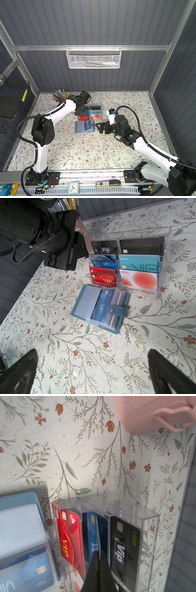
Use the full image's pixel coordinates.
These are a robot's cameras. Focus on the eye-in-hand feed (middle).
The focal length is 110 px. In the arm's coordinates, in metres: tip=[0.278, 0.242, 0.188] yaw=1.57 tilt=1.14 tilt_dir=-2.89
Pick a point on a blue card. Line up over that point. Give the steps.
Blue card: at (98, 308)
Going straight down, the gripper lands at: (134, 366)
Offset right in the picture ≈ -0.061 m
Offset up in the picture ≈ 0.123 m
Picture right, in the arm's axes = (cos(yaw), sin(yaw)) = (cos(1.57), sin(1.57)) = (0.001, 1.000)
Picture up, in the arm's axes = (-sin(yaw), cos(yaw)) = (-1.000, 0.001)
Move = offset right × picture right + offset up × picture up = -0.061 × (0.001, 1.000) + 0.123 × (-1.000, 0.001) = (-0.123, -0.061) m
Goal = tip + move = (0.278, 0.242) + (-0.123, -0.061) = (0.155, 0.181) m
Distance to move = √((-0.123)² + (-0.061)²) = 0.137 m
Lined up before moving (within 0.02 m)? 0.137 ≥ 0.02, so no
